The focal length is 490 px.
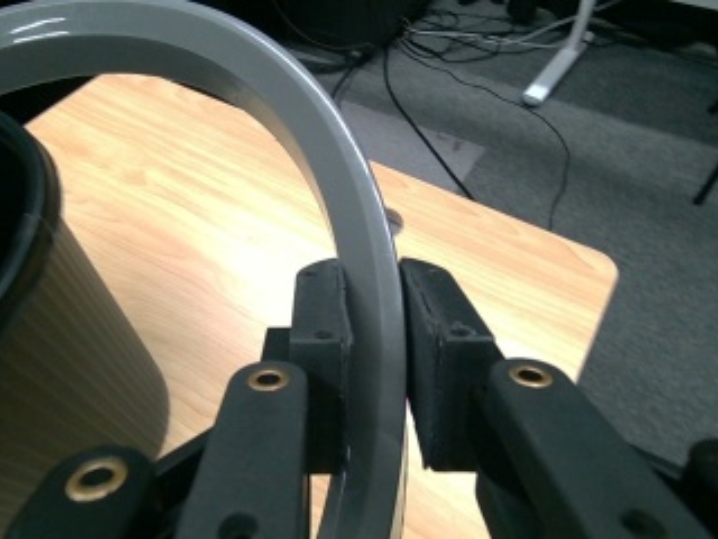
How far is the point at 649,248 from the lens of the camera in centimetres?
136.5

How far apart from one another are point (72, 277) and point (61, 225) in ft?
0.111

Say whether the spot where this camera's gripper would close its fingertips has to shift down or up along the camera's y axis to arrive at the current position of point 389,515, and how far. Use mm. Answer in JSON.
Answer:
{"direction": "down", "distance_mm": 34}

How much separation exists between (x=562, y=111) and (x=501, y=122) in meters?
0.220

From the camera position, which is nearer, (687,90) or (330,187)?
(330,187)

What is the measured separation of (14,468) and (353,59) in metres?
1.846

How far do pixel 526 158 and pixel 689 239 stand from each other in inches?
19.73

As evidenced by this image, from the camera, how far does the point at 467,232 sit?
0.564m

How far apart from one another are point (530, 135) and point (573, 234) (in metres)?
0.421

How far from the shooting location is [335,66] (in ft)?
6.080

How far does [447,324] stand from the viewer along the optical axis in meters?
0.080

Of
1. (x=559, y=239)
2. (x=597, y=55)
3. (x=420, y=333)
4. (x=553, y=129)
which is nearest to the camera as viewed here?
(x=420, y=333)

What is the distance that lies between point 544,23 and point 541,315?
1898 mm

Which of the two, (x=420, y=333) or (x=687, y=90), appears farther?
(x=687, y=90)

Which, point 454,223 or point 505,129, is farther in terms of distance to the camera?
point 505,129

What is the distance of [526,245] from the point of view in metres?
0.552

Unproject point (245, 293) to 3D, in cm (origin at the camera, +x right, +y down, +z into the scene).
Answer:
(-12.2, 2.5, 51.8)

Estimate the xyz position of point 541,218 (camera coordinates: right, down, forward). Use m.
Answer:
(0.522, -0.145, 1.428)

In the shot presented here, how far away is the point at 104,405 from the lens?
1.048ft

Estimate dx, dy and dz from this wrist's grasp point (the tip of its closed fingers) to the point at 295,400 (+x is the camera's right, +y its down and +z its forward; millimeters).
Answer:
(-10, 9, -48)

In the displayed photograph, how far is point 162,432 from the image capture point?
1.393ft

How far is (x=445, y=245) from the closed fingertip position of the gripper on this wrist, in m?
0.452

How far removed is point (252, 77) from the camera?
0.122m

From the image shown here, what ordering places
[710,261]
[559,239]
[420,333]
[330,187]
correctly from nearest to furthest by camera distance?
[420,333] → [330,187] → [559,239] → [710,261]

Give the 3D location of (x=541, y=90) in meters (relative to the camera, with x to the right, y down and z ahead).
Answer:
(0.629, -0.616, 1.718)

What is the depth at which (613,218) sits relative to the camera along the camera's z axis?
1425 mm

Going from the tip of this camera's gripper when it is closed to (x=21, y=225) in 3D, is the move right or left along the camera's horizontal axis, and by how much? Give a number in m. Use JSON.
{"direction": "left", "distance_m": 0.163}
